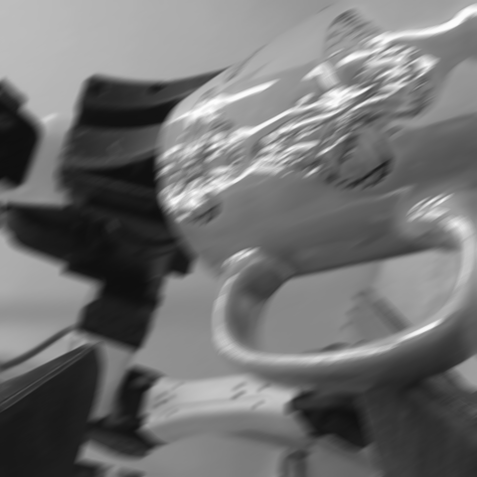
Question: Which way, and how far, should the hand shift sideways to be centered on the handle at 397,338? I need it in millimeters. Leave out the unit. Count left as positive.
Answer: -38

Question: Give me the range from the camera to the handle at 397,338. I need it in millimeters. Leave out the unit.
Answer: 92

